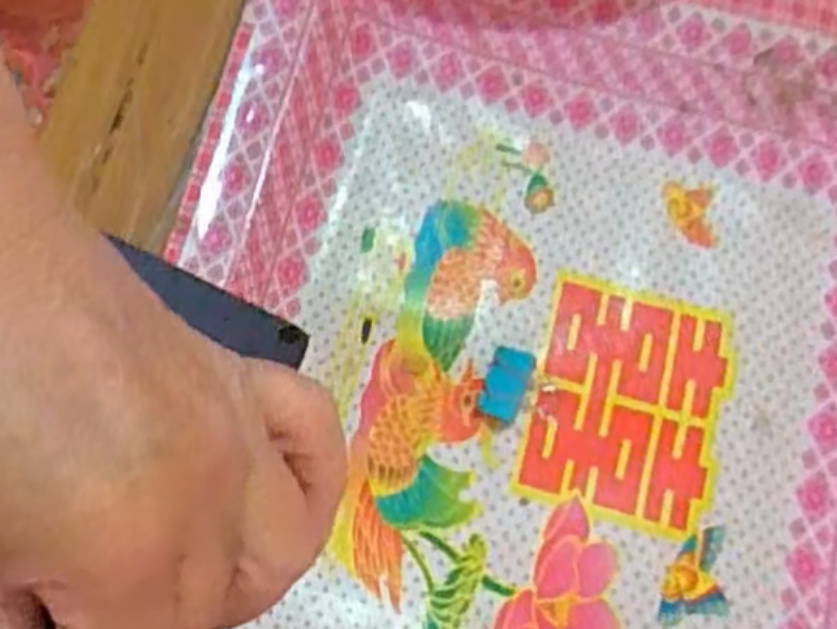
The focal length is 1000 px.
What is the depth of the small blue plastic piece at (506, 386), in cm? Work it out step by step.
Endpoints: (519, 348), (492, 423)
Real size ~ 3.6 cm
Size in pixels = sqrt((519 - 492)**2 + (423 - 348)**2) = 80 px
Distance = focal length * real size / size in pixels = 1000 * 3.6 / 80 = 45.0 cm
